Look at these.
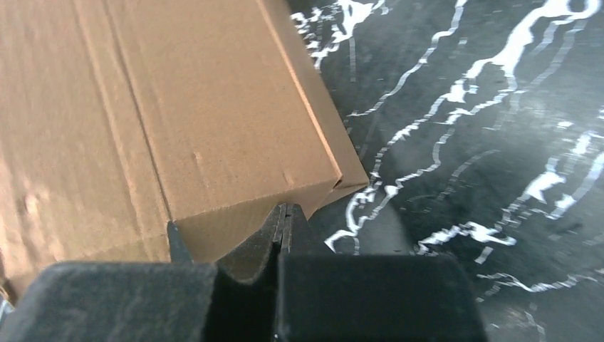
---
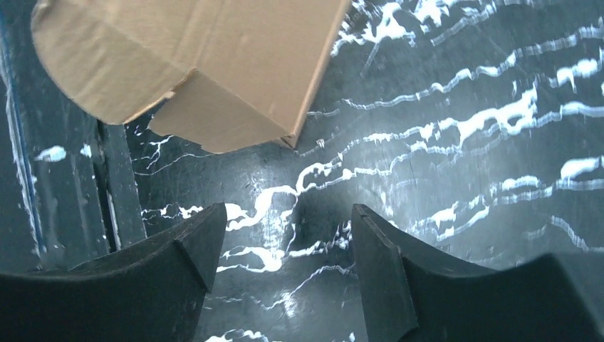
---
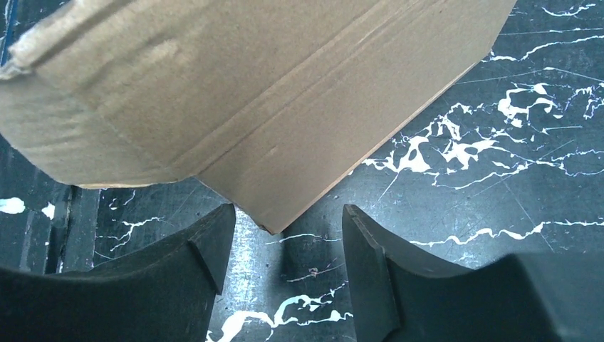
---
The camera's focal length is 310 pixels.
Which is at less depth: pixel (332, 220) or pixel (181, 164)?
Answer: The nearer to the camera, of pixel (332, 220) and pixel (181, 164), is pixel (181, 164).
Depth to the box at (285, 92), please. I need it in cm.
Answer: The camera sees the box at (285, 92) at a depth of 11.0 cm.
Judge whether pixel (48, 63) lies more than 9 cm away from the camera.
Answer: No
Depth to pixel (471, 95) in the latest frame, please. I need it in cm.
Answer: Along the camera's viewing axis, pixel (471, 95) in the latest frame is 23.6 cm out.
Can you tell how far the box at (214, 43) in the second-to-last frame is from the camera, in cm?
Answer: The box at (214, 43) in the second-to-last frame appears at a camera distance of 12.2 cm.
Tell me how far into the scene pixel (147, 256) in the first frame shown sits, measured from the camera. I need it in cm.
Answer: From the lens, pixel (147, 256) in the first frame shown is about 13.5 cm away.
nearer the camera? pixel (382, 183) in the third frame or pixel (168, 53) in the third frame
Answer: Looking at pixel (382, 183) in the third frame and pixel (168, 53) in the third frame, what sits nearer the lens is pixel (168, 53) in the third frame.
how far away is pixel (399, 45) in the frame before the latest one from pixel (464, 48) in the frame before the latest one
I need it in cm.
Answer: From pixel (464, 48) in the frame before the latest one to pixel (399, 45) in the frame before the latest one it is 5.0 cm.
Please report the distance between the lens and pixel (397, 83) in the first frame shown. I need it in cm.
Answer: Pixel (397, 83) in the first frame shown appears at a camera distance of 19.7 cm.
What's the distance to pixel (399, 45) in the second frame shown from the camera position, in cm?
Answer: The picture puts pixel (399, 45) in the second frame shown at a depth of 24.5 cm.
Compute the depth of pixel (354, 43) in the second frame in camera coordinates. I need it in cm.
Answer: Pixel (354, 43) in the second frame is at a depth of 25.0 cm.
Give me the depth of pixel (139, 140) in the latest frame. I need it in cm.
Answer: The picture puts pixel (139, 140) in the latest frame at a depth of 9.0 cm.
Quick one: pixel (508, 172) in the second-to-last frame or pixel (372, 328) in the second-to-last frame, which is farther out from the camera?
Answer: Comparing pixel (508, 172) in the second-to-last frame and pixel (372, 328) in the second-to-last frame, the more distant object is pixel (508, 172) in the second-to-last frame.
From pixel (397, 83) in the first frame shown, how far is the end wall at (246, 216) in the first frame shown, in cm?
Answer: The straight-line distance between pixel (397, 83) in the first frame shown and the end wall at (246, 216) in the first frame shown is 12.7 cm.
